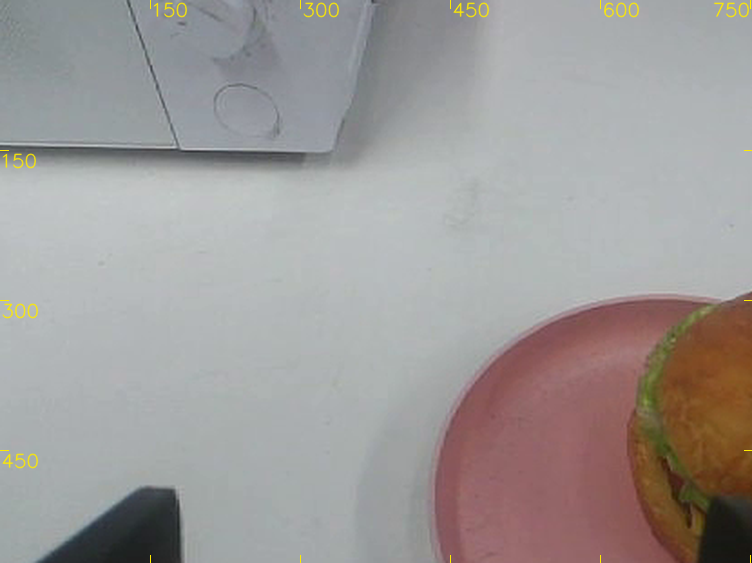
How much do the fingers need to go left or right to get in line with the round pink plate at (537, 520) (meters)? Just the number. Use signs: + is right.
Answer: 0.043
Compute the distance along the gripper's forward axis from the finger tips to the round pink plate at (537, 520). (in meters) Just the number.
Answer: 0.224
